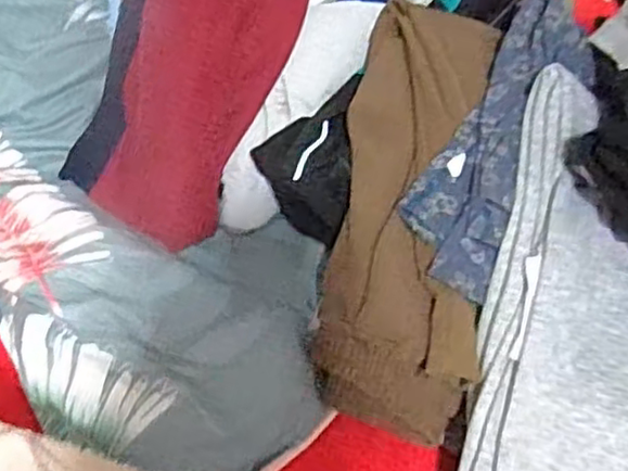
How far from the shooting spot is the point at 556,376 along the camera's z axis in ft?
2.06

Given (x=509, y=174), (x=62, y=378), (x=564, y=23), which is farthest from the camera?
(x=564, y=23)

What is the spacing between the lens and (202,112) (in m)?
0.67

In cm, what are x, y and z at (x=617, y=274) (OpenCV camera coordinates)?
(25.6, 3.0, 67.4)

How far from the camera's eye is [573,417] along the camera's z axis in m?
0.63

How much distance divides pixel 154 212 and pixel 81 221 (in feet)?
0.24

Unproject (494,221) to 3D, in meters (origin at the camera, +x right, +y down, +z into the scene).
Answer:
(0.153, -0.014, 0.662)

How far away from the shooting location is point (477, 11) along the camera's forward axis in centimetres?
86.8

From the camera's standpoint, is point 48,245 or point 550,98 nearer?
point 48,245

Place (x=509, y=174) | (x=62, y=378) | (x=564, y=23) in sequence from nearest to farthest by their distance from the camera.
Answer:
(x=62, y=378), (x=509, y=174), (x=564, y=23)

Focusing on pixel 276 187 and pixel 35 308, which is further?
pixel 276 187

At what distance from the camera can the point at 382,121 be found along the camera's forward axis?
69.2cm

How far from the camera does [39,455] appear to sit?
505 mm

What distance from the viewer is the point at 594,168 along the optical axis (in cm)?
66.8

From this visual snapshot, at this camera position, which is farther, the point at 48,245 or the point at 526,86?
the point at 526,86

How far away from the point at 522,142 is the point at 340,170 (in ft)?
0.54

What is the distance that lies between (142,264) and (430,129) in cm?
29.5

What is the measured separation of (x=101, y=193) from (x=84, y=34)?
0.25 meters

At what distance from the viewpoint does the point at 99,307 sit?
24.50 inches

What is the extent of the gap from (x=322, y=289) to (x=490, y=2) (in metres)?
0.42

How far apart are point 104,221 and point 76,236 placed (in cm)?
3.5

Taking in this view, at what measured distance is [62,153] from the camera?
2.431 feet

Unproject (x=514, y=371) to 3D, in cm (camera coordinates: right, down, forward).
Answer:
(15.8, 10.8, 62.6)
